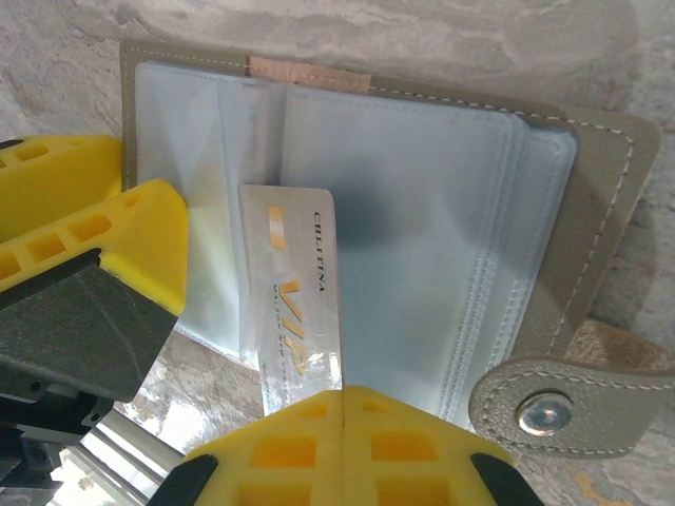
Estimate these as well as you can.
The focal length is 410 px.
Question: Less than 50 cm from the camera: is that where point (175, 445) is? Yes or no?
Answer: yes

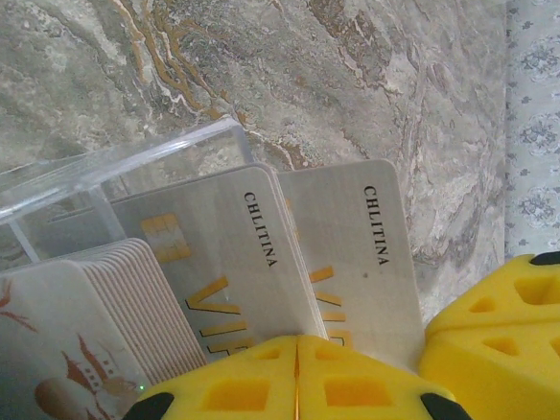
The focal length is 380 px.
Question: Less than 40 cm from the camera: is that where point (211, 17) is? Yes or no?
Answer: yes

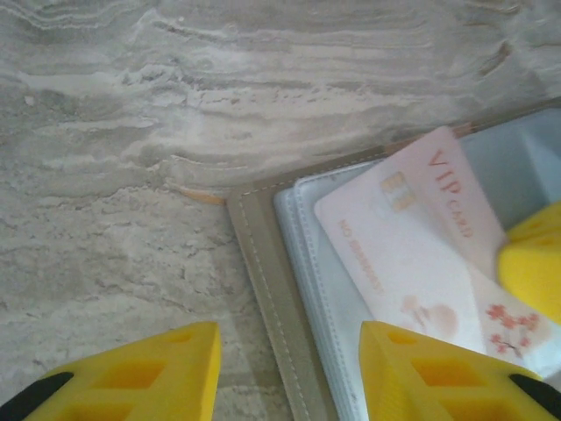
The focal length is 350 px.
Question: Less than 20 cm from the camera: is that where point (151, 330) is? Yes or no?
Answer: yes

